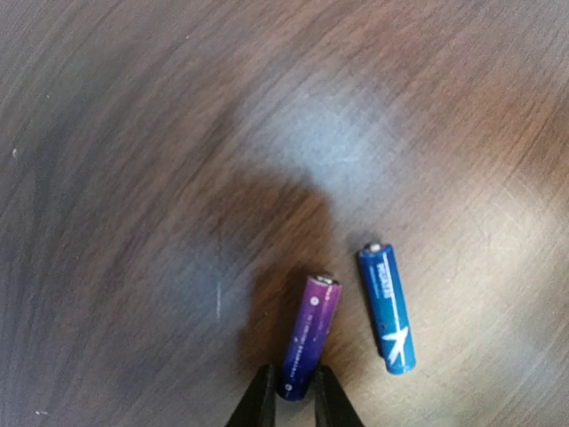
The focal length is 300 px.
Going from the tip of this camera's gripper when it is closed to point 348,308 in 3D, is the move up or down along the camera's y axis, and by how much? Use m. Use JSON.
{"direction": "up", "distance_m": 0.026}

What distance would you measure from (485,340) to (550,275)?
1.51 inches

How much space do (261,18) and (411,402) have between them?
14.8 centimetres

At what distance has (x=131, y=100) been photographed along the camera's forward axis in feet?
0.289

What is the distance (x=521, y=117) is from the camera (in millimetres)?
83

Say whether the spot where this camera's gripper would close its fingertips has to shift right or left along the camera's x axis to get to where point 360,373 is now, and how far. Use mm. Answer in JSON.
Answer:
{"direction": "right", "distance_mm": 23}

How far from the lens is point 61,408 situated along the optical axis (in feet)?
0.341

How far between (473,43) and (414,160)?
2.09 inches

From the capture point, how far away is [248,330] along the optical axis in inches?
3.70

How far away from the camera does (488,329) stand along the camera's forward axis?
9.1cm

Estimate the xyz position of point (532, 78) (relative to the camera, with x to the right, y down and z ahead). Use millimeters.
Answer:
(93, -56, 81)

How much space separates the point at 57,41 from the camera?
8.6 centimetres

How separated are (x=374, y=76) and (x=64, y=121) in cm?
11.5

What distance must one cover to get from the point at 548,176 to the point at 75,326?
19.9 centimetres

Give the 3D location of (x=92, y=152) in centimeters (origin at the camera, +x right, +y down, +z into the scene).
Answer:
(-7.2, -2.5, 9.0)

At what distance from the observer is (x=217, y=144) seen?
8.8 centimetres

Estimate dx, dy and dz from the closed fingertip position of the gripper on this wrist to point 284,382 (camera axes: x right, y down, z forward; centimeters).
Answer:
(-0.4, 0.0, -0.3)

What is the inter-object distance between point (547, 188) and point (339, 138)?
0.084 metres

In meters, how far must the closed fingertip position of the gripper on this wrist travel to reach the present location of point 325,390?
0.021

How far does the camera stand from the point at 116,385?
0.099 metres

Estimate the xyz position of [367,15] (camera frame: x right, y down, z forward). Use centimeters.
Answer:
(2.5, -7.0, 8.2)

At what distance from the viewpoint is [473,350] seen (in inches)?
3.62
